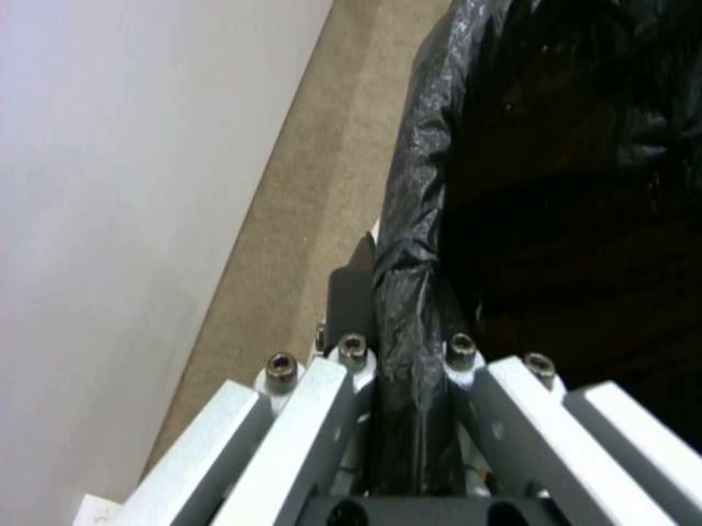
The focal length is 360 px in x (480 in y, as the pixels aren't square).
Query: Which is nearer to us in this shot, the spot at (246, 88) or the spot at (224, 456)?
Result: the spot at (224, 456)
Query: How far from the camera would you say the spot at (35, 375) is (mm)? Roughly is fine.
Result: 302 mm
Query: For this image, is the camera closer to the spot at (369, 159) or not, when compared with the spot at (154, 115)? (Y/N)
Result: N
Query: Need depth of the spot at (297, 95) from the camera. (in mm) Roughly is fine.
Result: 853 mm
